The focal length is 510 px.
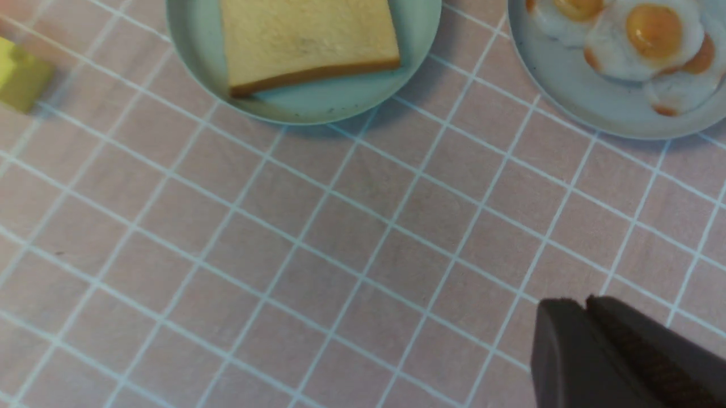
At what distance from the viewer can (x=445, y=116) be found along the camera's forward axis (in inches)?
14.34

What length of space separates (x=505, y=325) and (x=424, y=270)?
6.3 cm

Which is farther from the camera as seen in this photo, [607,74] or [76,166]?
[607,74]

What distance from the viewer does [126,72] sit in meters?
0.356

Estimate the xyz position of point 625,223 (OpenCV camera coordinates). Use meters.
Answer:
(0.173, 0.007, 0.356)

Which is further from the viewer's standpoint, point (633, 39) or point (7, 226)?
point (633, 39)

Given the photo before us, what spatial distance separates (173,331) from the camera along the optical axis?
12.66 inches

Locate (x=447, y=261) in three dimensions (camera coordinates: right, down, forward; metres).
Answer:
(0.049, 0.032, 0.342)

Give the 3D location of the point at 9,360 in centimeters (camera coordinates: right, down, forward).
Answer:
(-22.1, 8.9, 31.2)

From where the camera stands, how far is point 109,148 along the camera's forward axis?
0.344m

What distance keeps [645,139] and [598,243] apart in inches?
3.13

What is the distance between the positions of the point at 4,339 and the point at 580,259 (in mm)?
370

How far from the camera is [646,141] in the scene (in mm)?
370

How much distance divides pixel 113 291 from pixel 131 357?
4.3 centimetres

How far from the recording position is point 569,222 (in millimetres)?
353

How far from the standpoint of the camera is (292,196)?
345 millimetres

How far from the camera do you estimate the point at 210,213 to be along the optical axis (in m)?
0.339

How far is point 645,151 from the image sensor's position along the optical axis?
1.207ft

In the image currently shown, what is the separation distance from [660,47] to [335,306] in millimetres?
289

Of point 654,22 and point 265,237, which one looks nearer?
point 265,237

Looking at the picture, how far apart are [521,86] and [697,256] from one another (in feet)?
0.552
